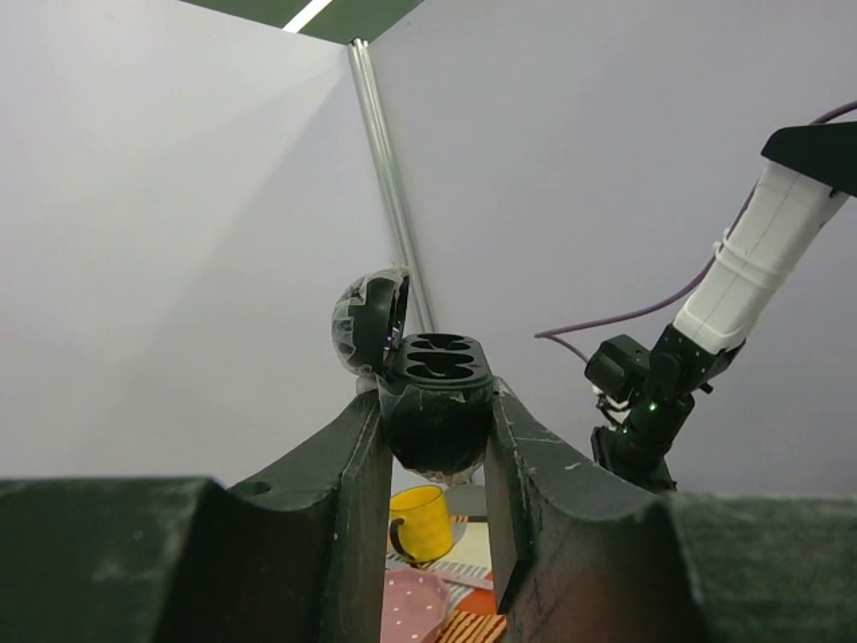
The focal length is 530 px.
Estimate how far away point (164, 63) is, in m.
0.766
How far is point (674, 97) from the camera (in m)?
0.728
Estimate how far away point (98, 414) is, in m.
0.641
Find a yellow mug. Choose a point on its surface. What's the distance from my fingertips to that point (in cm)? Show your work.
Where the fingertips would meet: at (438, 389), depth ≈ 14.9 cm
Yellow mug: at (421, 529), depth ≈ 74.8 cm
Ahead = object depth − fingertip depth = 74.8 − 14.9 = 59.9 cm
Right of the fingertips ≈ -2.1 cm
Down from the fingertips ≈ 27.8 cm
Distance = √(ahead² + right² + down²) = √(59.9² + (-2.1)² + 27.8²) = 66.1 cm
